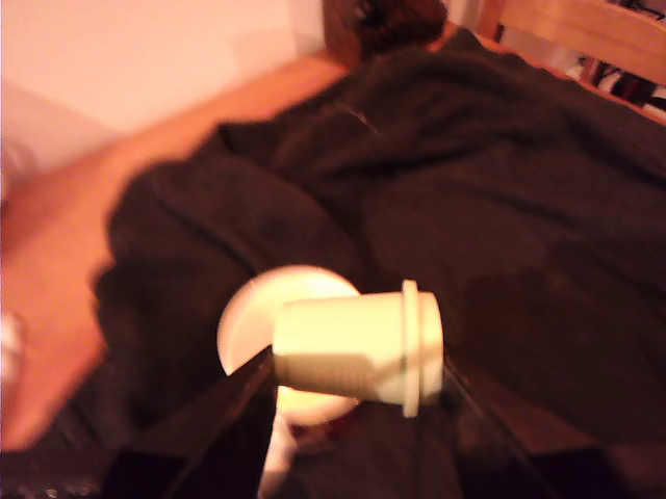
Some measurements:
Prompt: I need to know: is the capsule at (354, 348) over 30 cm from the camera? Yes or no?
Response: No

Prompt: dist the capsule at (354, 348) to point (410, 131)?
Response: About 35.0 cm

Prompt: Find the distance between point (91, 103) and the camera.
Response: About 45.7 cm

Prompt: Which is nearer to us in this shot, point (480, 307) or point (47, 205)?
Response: Point (480, 307)

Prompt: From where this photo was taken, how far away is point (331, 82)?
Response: About 50.6 cm

